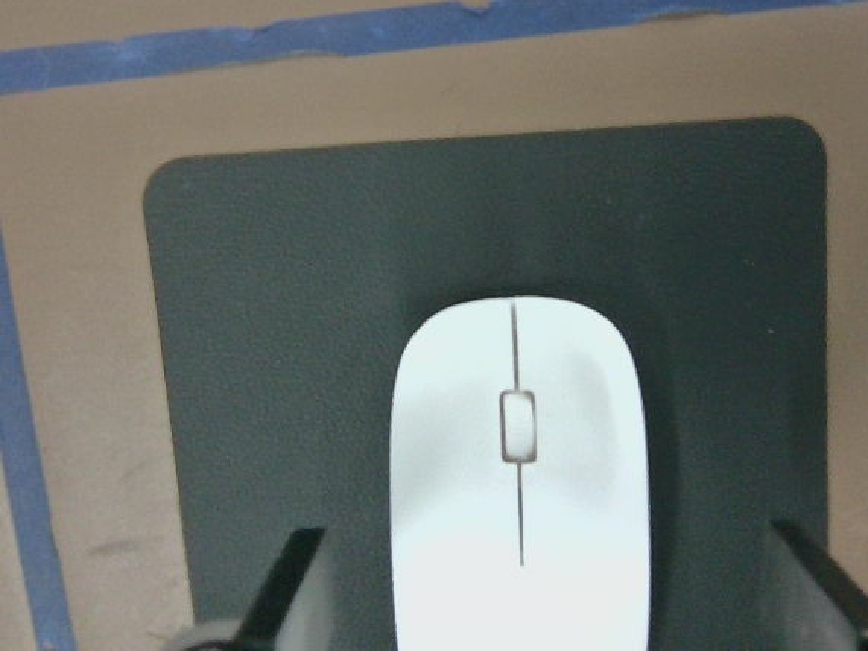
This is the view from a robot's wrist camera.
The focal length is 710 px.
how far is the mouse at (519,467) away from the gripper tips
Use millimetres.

17 millimetres

